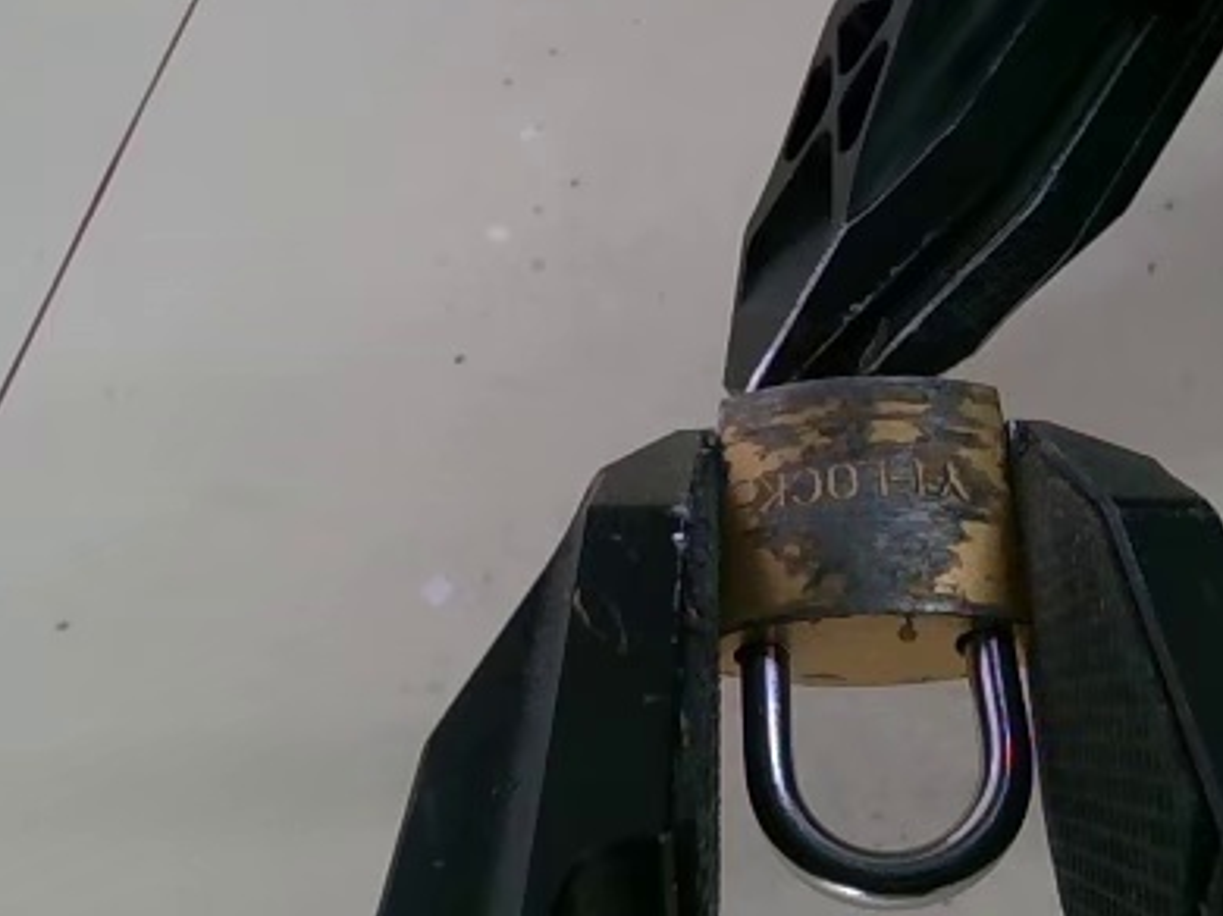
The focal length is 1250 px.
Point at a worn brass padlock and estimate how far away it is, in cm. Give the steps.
Pixel: (867, 484)
Endpoints: (867, 381), (880, 902)
Apparent size = √((880 - 867)² + (902 - 381)²) = 521 px
Real size ≈ 3.7 cm
Distance from the camera = focal length × real size / apparent size = 1250 × 3.7 / 521 = 8.9 cm
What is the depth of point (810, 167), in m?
0.117
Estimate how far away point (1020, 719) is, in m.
0.088
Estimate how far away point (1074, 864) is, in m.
0.079
